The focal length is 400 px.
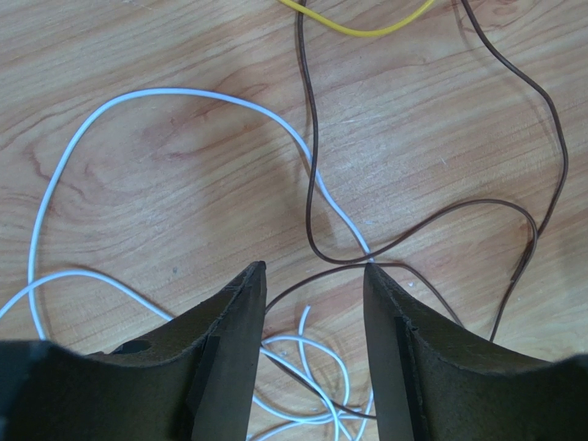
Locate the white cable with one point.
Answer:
[149,92]

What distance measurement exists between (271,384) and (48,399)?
6.84 inches

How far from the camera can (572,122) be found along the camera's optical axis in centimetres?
17.1

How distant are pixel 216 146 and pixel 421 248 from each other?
10.2 cm

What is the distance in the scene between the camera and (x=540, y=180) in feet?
0.584

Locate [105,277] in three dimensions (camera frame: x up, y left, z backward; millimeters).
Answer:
(-23, 76, -164)

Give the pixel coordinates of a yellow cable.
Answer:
(360,33)

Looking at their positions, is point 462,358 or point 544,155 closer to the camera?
point 462,358

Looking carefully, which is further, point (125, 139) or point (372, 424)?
point (372, 424)

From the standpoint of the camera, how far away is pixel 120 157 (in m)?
0.150

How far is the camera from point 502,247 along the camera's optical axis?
0.614 ft

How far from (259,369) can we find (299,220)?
0.077 meters

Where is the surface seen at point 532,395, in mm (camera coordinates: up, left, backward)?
(-17, -23, -36)

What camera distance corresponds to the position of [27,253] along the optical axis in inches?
6.20

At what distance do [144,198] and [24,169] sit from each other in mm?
42

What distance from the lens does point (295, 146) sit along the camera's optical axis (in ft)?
0.518

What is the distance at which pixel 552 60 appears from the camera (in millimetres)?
160

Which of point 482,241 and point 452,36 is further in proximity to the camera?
point 482,241

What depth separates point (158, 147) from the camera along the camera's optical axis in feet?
0.495

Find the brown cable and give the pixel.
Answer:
(565,156)
